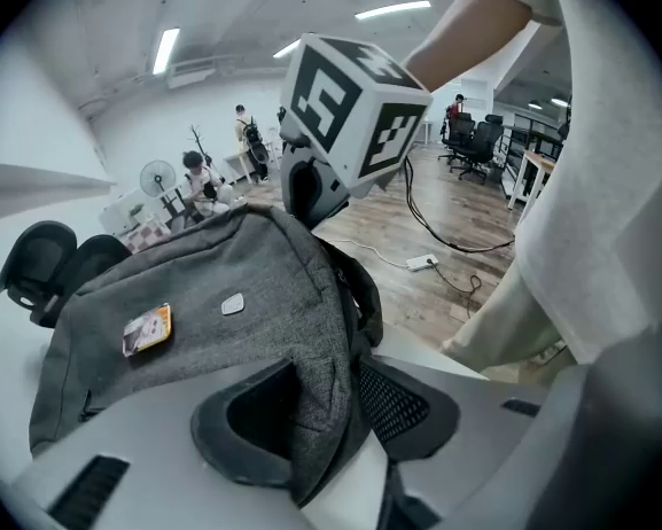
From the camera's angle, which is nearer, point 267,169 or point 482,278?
point 482,278

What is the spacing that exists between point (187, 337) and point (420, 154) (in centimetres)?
466.9

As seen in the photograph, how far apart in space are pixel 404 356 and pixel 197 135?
4.92m

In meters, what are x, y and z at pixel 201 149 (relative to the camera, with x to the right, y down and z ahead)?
(-2.827, -2.603, 2.876)

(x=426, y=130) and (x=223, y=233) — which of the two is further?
(x=426, y=130)

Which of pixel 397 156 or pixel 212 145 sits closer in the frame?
pixel 397 156

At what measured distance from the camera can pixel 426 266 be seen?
1.15 m

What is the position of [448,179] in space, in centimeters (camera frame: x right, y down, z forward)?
(177.2, -130.6, 221.9)

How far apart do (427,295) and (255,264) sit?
1.10 m

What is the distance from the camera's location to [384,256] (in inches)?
51.22

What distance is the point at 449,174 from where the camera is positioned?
2356 millimetres

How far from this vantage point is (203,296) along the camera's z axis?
135 millimetres

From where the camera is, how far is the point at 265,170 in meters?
3.81

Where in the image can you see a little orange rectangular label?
(145, 329)

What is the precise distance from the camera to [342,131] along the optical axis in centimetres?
8.7

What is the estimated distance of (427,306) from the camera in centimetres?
94.7

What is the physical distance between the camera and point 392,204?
72.69 inches

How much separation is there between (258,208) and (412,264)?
1201 millimetres
